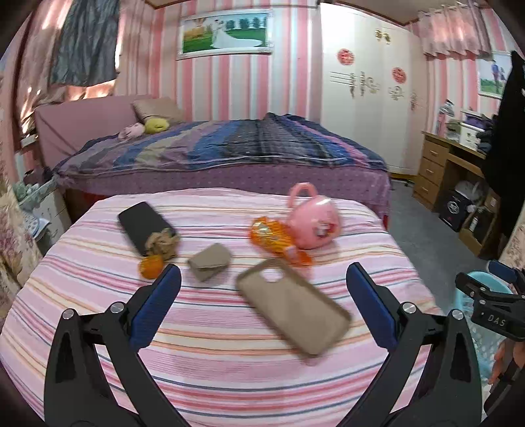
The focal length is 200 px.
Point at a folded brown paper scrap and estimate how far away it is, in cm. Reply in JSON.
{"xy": [210, 259], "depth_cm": 25.5}
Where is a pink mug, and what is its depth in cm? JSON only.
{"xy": [313, 222], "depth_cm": 28.7}
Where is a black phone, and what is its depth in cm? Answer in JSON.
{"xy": [141, 225], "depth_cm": 33.0}
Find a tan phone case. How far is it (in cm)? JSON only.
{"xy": [292, 305], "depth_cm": 22.1}
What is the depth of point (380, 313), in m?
0.07
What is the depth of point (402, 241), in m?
1.12
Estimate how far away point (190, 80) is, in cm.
228.2
